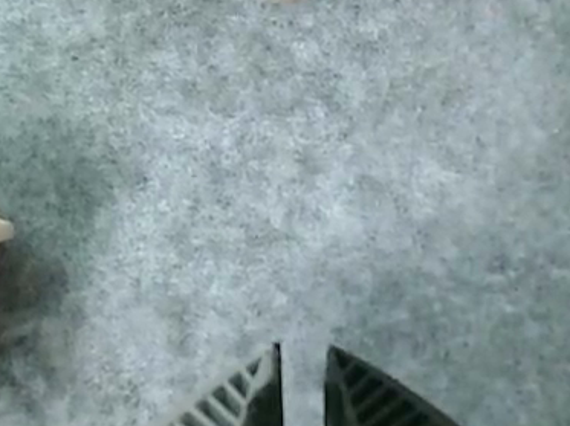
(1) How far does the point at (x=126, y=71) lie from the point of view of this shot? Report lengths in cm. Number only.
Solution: 17
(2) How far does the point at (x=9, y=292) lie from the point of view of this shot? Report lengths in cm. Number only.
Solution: 17
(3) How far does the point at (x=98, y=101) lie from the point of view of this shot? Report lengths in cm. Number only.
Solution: 17
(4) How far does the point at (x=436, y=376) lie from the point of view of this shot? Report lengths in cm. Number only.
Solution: 15
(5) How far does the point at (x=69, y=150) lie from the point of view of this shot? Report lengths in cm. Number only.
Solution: 17
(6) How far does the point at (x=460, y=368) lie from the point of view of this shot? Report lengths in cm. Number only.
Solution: 15
